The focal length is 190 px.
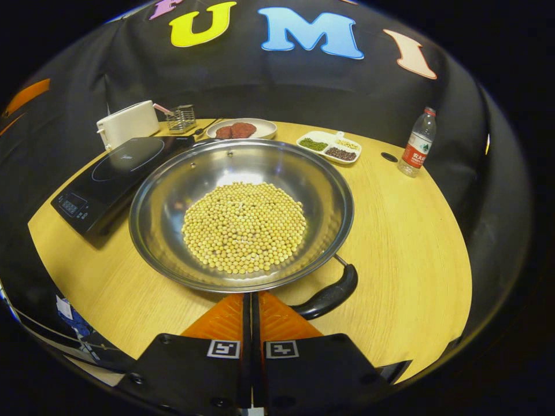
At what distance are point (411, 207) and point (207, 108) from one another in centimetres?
82.4

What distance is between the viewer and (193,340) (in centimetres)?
6.0

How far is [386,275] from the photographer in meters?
0.21

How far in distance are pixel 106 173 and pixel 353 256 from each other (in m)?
0.50

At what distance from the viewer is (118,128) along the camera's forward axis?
1.258 ft

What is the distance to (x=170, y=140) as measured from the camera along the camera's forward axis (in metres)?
0.38

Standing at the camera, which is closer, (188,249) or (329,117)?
(188,249)

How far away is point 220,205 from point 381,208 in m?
0.28

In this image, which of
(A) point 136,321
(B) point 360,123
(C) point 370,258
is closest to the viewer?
(A) point 136,321

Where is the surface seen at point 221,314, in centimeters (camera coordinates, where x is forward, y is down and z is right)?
(9.8, 7.8, -3.4)

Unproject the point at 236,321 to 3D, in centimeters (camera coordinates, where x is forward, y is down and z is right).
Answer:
(9.2, 7.9, -2.3)

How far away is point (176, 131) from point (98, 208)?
1.521 ft

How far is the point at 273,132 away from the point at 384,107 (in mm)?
442

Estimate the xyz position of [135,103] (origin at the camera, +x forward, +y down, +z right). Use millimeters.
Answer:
(588, -625, -686)

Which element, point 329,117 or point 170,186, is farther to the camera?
point 329,117

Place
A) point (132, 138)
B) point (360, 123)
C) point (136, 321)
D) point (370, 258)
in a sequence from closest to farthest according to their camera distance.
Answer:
point (136, 321) → point (370, 258) → point (132, 138) → point (360, 123)

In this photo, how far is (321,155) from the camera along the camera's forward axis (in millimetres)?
423

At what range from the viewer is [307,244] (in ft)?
0.71

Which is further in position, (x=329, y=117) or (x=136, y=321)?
(x=329, y=117)

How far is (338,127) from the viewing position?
2.026 feet

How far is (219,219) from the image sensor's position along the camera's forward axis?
0.801 feet

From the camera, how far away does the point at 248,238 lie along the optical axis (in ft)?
0.74

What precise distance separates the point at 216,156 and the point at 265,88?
505 millimetres
